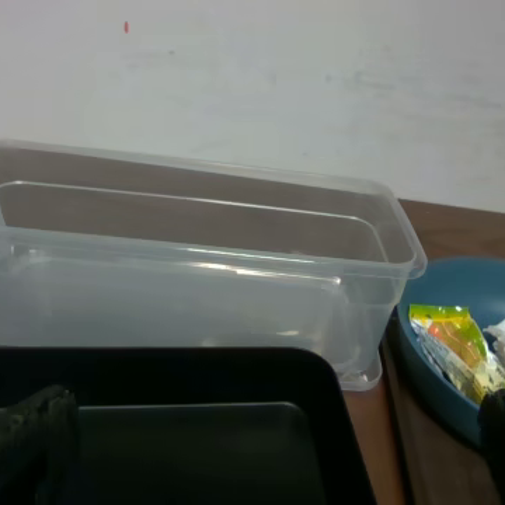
- gap fingertips the black tray near (215, 425): 20.1 cm
